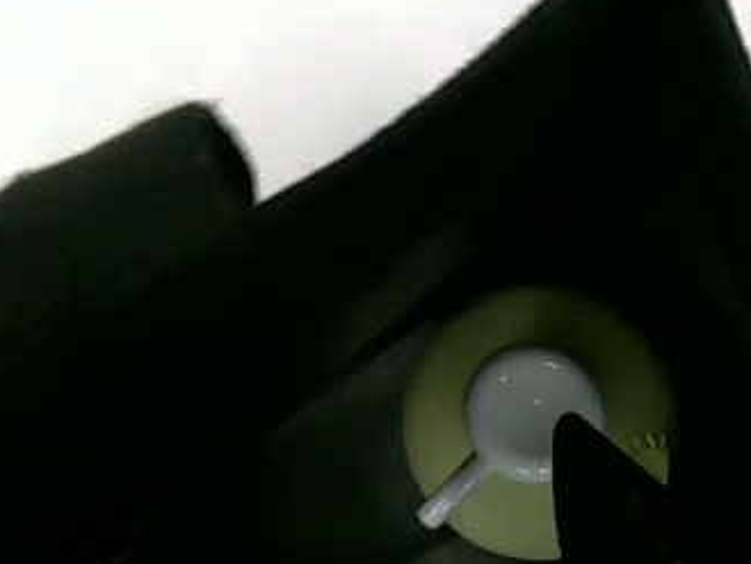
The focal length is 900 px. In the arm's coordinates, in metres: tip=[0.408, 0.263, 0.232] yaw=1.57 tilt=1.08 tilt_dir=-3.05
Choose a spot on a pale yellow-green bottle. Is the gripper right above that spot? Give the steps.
Pale yellow-green bottle: at (535, 416)
Where the gripper would land: (457, 452)
Gap right in the image ~ 0.020 m
Gap up in the image ~ 0.005 m
Image right, in the arm's axes = (cos(yaw), sin(yaw)) = (cos(1.57), sin(1.57)) = (0.001, 1.000)
Image up, in the arm's axes = (-sin(yaw), cos(yaw)) = (-1.000, 0.001)
Move = gap right * image right + gap up * image up = 0.020 * (0.001, 1.000) + 0.005 * (-1.000, 0.001) = (-0.005, 0.020) m
Target = tip + move = (0.408, 0.263) + (-0.005, 0.020) = (0.403, 0.283) m
Length of the move = sqrt((-0.005)**2 + 0.020**2) = 0.021 m
Lined up (within 0.02 m)? 0.021 >= 0.02, so no
